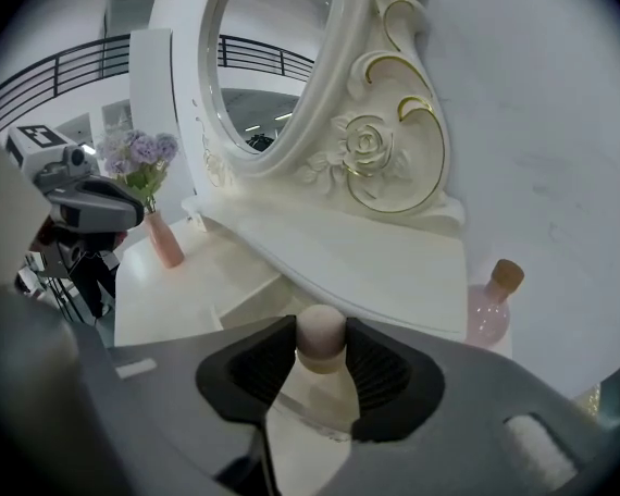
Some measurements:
<question>Can you measure the surface at (325, 270) to the small bottle at (321, 338)? In cm, please. Answer in JSON.</question>
<answer>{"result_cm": 6.6}</answer>
<question>Can you measure the surface at (300, 323) to the surface at (465, 203)? In cm, please. Answer in JSON.</question>
<answer>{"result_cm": 22.3}</answer>
<question>Can you measure the surface at (224, 160) to the surface at (422, 282)? In cm, please. Answer in JSON.</question>
<answer>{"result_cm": 51.4}</answer>
<question>Can you measure the surface at (214, 230) to the surface at (392, 213)? In cm, please. Answer in JSON.</question>
<answer>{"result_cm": 47.6}</answer>
<question>Give me the range from the camera to the surface at (422, 282). In cm, please. Answer in JSON.</question>
<answer>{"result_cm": 11.9}</answer>
<question>Work out how far the small bottle at (321, 338) is from the camera's viewpoint. In cm, please. Answer in JSON.</question>
<answer>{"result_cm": 9.1}</answer>
